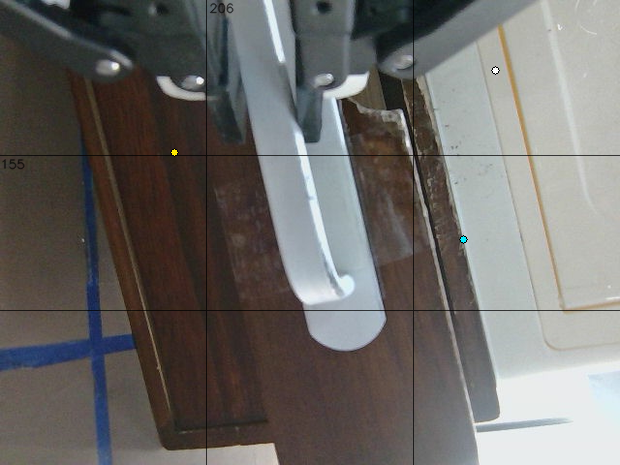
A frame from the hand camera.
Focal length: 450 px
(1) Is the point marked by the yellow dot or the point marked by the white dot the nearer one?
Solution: point marked by the white dot
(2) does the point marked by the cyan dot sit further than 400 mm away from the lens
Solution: No.
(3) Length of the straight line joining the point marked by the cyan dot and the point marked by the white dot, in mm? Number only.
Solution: 86
